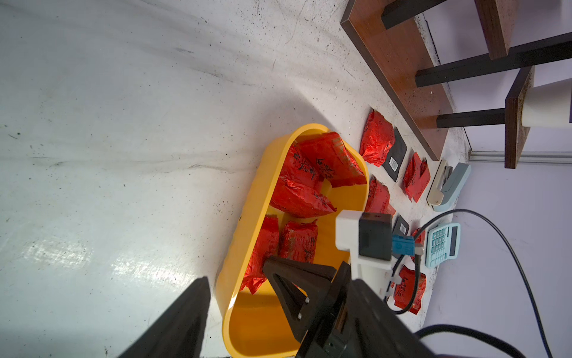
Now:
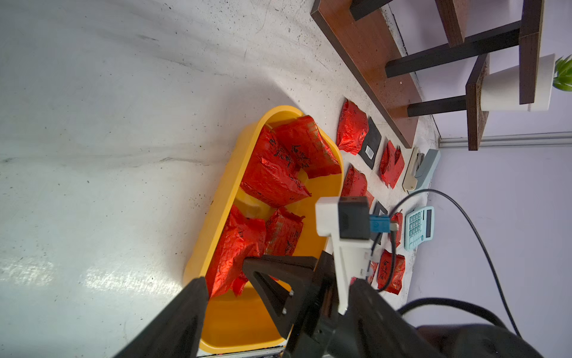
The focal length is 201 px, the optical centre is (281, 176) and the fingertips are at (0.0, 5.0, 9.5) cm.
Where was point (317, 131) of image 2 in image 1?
[342, 145]
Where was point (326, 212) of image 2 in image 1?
[346, 228]
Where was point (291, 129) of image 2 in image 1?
[316, 144]
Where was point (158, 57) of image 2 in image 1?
[192, 68]
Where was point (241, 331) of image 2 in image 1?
[266, 340]
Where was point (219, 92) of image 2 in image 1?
[247, 102]
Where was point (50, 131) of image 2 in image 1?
[95, 138]
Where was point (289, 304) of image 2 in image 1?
[305, 310]
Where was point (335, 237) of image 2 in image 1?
[354, 254]
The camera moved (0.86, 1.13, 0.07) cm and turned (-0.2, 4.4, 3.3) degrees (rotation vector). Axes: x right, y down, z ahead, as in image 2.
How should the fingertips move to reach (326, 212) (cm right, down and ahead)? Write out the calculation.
Same point in image 1: (346, 228)
Lens distortion: small, but non-square pixels can throw off triangulation
Estimated depth ~ 17.5 cm
Right of the camera = (x - centre x) * depth / focal length = (326 - 281) * 17.5 / 201 = 3.9 cm
Down from the camera = (y - centre y) * depth / focal length = (212 - 176) * 17.5 / 201 = 3.1 cm
Offset = (right, down, depth) - fingertips = (3.9, 3.1, 17.5) - (0.0, 5.0, 9.5) = (3.9, -1.9, 8.0) cm
Would the fingertips close on that exact spot? no
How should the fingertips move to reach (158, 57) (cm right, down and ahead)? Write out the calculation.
Same point in image 1: (192, 68)
Lens distortion: small
Corrected for the turn = (192, 68) rotated by (0.2, -4.4, -3.3) degrees = (166, 69)
Disparity in y = 69 - 57 = 12 px
Pixels from centre = 69 - 176 = -107 px
Depth = (focal length * move down - pixels from centre * move ahead) / disparity = (201 * 1.13 - (-107) * 0.07) / 12 = (227.13 - (-7.49)) / 12 = 234.62 / 12 = 19.6 cm
Right of the camera ~ -12.0 cm
Down from the camera ~ -10.9 cm
Offset = (right, down, depth) - fingertips = (-12.0, -10.9, 19.6) - (0.0, 5.0, 9.5) = (-12.0, -15.9, 10.1) cm
Would the fingertips close on that exact spot? no
